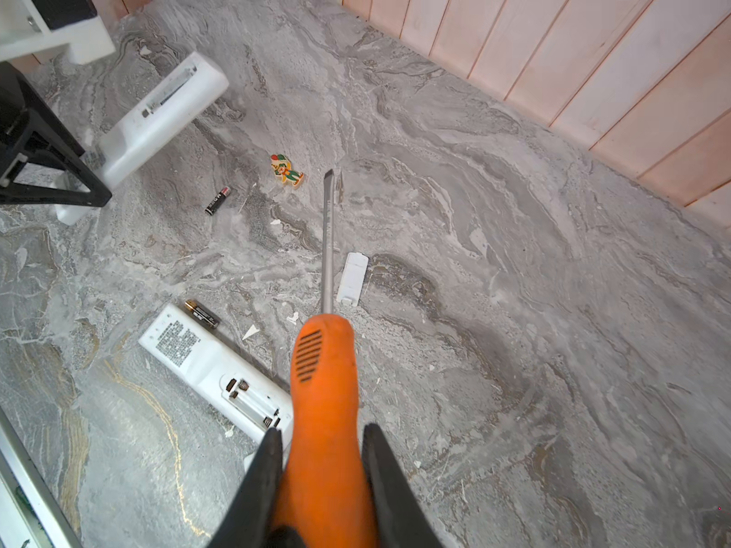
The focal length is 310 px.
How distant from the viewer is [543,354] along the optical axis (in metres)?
0.36

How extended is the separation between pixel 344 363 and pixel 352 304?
26.3cm

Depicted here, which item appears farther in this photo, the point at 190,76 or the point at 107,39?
the point at 190,76

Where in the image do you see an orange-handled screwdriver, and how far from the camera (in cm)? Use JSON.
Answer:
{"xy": [324, 379], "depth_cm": 8.2}

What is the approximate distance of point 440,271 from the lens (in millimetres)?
383

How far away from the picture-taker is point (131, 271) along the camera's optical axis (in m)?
0.32

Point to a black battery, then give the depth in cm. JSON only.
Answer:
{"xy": [203, 314], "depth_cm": 31.8}

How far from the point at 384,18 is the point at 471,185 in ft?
1.17

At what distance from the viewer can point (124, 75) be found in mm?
426

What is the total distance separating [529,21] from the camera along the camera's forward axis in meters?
0.45

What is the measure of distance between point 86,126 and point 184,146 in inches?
6.04

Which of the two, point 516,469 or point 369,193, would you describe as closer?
point 516,469

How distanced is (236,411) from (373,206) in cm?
27.3

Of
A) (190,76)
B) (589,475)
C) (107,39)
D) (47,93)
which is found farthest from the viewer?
(47,93)

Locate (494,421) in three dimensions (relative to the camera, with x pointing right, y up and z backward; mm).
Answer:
(125, -138, -332)

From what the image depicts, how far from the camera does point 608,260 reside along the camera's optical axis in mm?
422

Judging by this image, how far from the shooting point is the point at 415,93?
1.594ft

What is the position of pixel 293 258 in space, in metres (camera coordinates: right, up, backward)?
(-0.090, 0.018, -0.359)

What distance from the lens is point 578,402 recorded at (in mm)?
353
